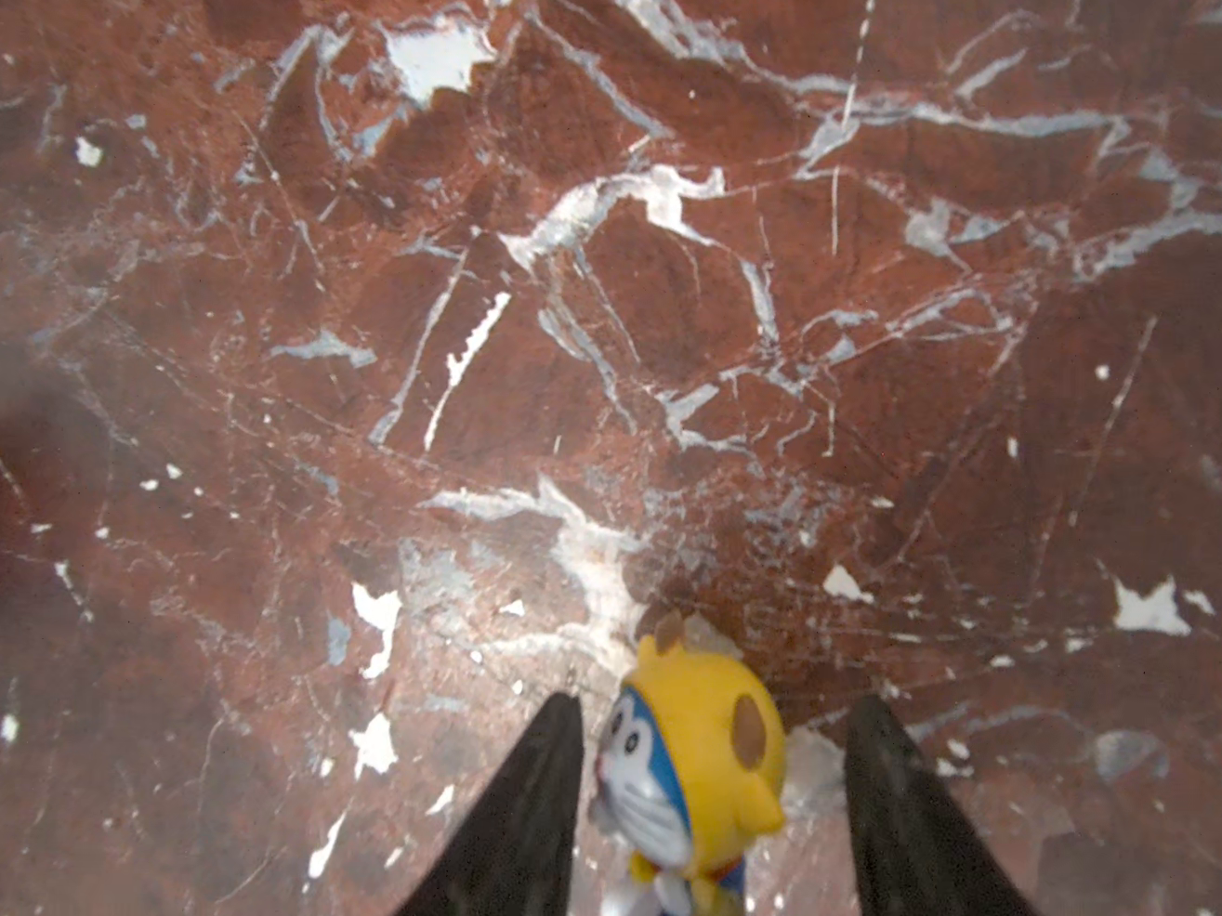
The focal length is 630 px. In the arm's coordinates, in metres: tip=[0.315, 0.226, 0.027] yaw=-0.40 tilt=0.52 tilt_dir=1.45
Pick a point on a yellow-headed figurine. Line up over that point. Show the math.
Yellow-headed figurine: pixel (697, 758)
Spot straight below the gripper: (698, 723)
Gap right in the image: about 0.002 m
Gap up in the image: about 0.001 m
Image right, in the arm's axes = (cos(yaw), sin(yaw)) = (cos(-0.40), sin(-0.40)) = (0.921, -0.389)
Image up, in the arm's axes = (-sin(yaw), cos(yaw)) = (0.389, 0.921)
Move = gap right * image right + gap up * image up = 0.002 * (0.921, -0.389) + 0.001 * (0.389, 0.921) = (0.002, 0.000) m
New position = tip + move = (0.315, 0.226) + (0.002, 0.000) = (0.317, 0.226) m
Length of the move = sqrt(0.002^2 + 0.000^2) = 0.002 m
Already lined up (within 0.02 m)? 0.002 < 0.02, so yes
